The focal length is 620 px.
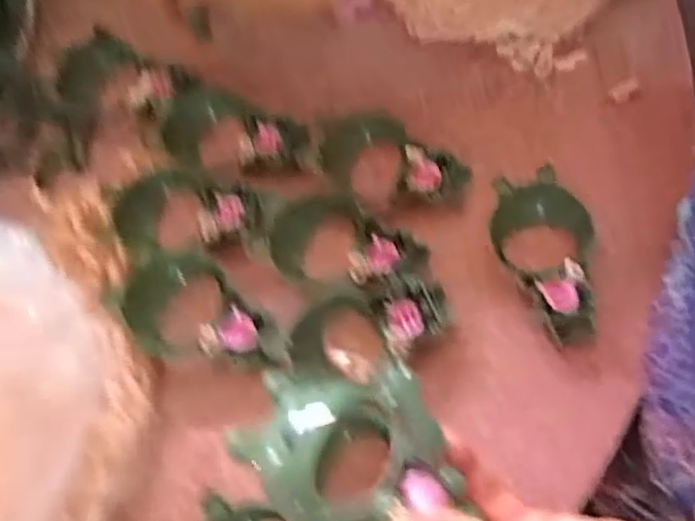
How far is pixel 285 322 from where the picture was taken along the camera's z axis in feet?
1.26

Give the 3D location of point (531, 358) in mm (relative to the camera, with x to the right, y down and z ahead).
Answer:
(104, 55, 340)

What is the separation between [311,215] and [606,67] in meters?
0.23

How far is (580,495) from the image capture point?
309 mm

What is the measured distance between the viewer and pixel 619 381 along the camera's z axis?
324 millimetres

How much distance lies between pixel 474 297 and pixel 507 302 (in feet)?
0.07

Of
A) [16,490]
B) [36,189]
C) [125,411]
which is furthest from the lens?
[36,189]

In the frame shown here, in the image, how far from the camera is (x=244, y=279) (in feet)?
1.28

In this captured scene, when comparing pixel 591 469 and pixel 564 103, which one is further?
pixel 564 103

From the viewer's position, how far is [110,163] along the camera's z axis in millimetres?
442

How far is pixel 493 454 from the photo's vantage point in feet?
1.07

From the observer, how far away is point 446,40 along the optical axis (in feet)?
1.43

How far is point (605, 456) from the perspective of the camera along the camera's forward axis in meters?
0.31

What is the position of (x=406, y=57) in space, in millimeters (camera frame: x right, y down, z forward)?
(44, -148, 453)

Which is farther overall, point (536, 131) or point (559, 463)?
point (536, 131)

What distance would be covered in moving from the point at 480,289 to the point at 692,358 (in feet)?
0.40

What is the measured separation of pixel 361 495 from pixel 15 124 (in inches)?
13.56

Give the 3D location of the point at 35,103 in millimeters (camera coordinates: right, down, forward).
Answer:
(-213, -108, 457)

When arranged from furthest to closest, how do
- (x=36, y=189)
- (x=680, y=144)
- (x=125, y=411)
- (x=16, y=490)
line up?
(x=36, y=189) > (x=680, y=144) > (x=125, y=411) > (x=16, y=490)

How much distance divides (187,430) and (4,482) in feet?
0.28

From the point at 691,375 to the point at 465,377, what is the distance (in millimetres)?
117

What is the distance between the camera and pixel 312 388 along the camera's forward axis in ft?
0.85

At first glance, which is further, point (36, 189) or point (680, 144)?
point (36, 189)
